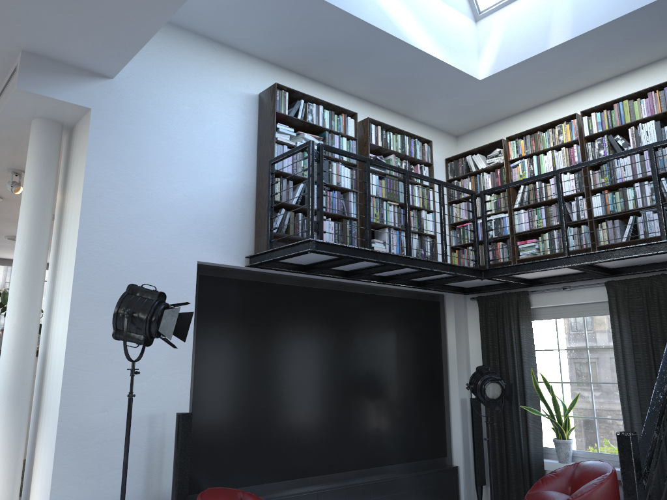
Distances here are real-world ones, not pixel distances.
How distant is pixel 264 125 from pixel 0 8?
2.31 m

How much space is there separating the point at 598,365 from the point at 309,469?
10.2ft

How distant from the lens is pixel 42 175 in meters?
4.59

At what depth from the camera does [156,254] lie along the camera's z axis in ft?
15.2

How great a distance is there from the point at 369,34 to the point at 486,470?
16.1 ft

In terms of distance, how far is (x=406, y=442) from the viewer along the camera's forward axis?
6.18 meters

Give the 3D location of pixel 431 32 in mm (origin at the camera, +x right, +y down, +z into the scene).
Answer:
(974, -1936, 5737)

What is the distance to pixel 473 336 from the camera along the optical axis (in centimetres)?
697

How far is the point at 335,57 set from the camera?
5.70 meters

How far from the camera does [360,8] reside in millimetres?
5101

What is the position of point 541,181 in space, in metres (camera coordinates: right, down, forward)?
(2.28, -0.49, 6.31)

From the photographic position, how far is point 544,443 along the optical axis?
622 cm

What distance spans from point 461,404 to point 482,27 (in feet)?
13.9

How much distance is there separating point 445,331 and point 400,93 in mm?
2852

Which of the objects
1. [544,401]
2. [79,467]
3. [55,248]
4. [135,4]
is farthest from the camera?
[544,401]

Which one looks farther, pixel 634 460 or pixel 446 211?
pixel 446 211

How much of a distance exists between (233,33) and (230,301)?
2.44 metres

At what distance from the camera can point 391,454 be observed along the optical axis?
601 cm

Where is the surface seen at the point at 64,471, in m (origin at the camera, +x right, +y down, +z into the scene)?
(-1.83, 1.66, 3.93)

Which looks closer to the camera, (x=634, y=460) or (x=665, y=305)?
(x=634, y=460)

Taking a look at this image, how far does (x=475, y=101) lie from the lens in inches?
262

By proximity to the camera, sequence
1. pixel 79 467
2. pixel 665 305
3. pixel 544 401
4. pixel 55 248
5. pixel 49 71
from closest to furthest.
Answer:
pixel 79 467, pixel 49 71, pixel 55 248, pixel 665 305, pixel 544 401

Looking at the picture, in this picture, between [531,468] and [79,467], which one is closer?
[79,467]
